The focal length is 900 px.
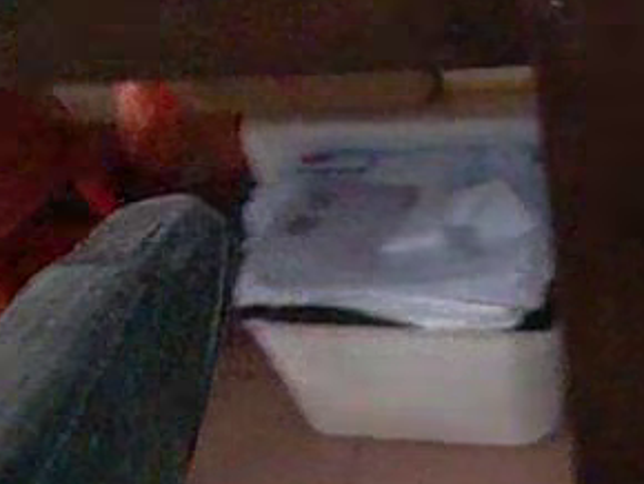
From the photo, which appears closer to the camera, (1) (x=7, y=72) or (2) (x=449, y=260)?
(1) (x=7, y=72)

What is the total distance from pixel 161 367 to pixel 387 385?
2.860 feet

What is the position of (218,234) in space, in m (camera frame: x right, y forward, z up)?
(-0.011, 0.100, 0.001)

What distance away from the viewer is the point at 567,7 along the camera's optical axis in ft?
1.151

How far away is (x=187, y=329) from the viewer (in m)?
0.089

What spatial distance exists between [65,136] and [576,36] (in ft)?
2.301

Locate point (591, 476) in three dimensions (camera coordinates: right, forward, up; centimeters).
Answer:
(18.9, 61.3, -16.4)

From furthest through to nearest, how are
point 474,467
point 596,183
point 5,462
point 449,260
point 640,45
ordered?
1. point 474,467
2. point 449,260
3. point 596,183
4. point 640,45
5. point 5,462

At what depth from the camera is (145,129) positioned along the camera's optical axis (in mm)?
1125

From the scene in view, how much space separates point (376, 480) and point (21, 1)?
70.6cm

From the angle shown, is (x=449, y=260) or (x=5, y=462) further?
(x=449, y=260)

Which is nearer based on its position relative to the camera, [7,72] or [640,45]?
[640,45]

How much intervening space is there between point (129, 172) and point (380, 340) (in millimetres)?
415

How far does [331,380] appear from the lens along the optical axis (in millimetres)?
965

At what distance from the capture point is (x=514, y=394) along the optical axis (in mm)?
886

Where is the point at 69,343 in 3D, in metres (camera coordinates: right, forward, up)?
(-0.019, 0.072, -0.008)

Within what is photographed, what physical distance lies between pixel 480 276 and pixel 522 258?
0.042 m

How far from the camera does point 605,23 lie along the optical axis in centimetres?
35.3

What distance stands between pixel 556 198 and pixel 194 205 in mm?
362

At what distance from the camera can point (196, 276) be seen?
0.300 ft

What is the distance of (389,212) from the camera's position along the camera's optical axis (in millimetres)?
897

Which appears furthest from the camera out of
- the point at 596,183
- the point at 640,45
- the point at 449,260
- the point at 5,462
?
the point at 449,260

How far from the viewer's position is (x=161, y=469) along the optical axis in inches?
3.31
